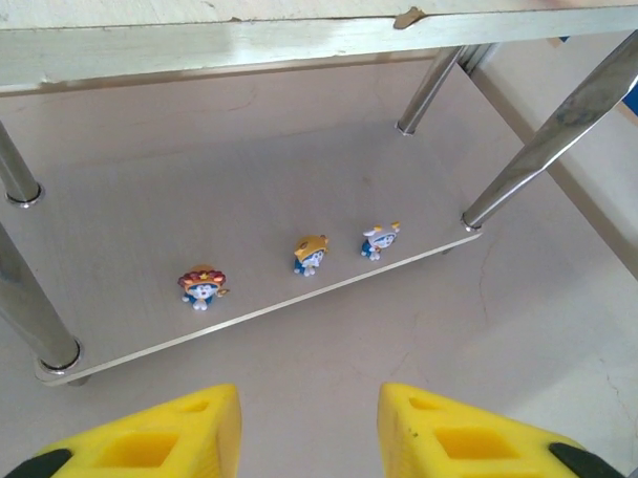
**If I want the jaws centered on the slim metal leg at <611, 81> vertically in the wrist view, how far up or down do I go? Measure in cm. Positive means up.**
5.2

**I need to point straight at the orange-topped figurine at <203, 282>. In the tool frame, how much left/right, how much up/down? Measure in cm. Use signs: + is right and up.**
[-8.5, -9.8]

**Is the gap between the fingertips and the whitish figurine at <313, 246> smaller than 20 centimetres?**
No.

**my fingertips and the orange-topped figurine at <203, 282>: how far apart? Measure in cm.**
25.8

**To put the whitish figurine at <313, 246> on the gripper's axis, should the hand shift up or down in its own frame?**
down

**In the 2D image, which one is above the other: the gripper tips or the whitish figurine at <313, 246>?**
The whitish figurine at <313, 246>.

